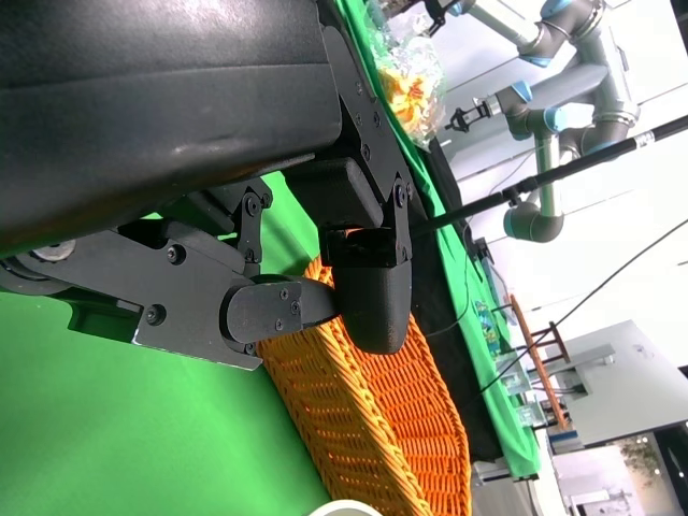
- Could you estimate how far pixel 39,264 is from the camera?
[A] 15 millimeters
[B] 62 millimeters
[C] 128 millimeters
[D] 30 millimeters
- [B] 62 millimeters
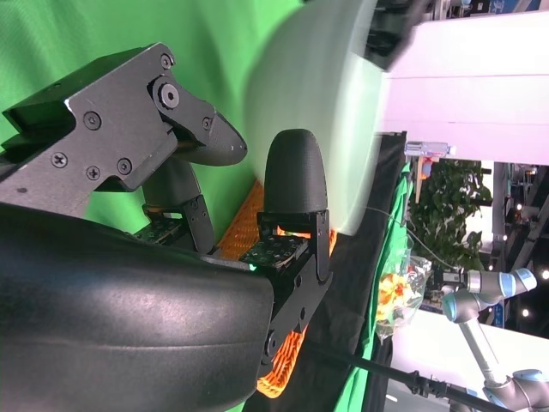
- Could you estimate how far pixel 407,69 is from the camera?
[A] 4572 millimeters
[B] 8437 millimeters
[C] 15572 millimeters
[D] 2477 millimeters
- [D] 2477 millimeters
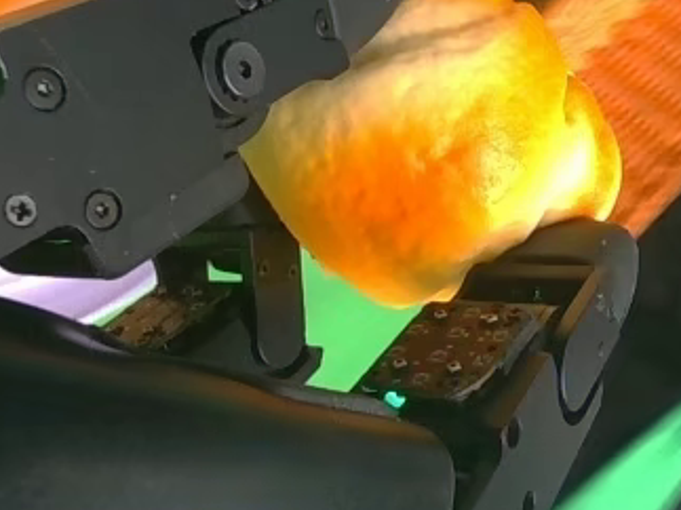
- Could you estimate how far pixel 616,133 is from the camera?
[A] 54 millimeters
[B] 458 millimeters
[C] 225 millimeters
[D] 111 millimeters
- [B] 458 millimeters
